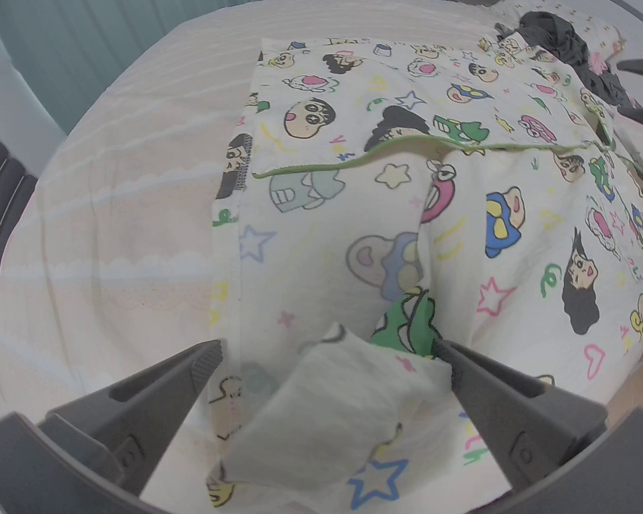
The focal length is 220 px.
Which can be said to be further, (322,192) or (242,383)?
(322,192)

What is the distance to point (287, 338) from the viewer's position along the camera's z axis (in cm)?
9.7

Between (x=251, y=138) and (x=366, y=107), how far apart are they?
0.095 m

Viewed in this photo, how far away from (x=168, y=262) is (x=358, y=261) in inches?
4.30

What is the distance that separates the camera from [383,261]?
4.28 inches

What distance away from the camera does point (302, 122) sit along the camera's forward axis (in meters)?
0.153

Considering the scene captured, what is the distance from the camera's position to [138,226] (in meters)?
0.132

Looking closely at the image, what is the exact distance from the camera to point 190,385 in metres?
0.069

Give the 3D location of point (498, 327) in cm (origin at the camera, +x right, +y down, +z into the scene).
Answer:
(8.2, 3.5, 8.7)

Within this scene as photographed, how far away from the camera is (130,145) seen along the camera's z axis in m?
0.179

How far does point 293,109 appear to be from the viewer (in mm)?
157

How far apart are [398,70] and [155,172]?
258mm

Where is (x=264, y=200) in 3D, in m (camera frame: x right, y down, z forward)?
(-0.035, -0.034, 0.131)

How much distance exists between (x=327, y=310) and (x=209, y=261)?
0.070 metres

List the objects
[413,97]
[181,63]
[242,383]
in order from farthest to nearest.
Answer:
[181,63], [413,97], [242,383]

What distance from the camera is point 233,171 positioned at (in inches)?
5.56

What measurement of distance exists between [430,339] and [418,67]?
0.916ft

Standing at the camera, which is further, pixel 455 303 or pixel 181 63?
pixel 181 63

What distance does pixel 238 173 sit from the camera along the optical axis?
5.53 inches

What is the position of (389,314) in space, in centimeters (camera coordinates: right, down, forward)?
(3.0, 2.6, 9.7)

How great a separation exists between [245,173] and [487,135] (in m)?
0.185

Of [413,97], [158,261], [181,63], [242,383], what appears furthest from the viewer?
[181,63]
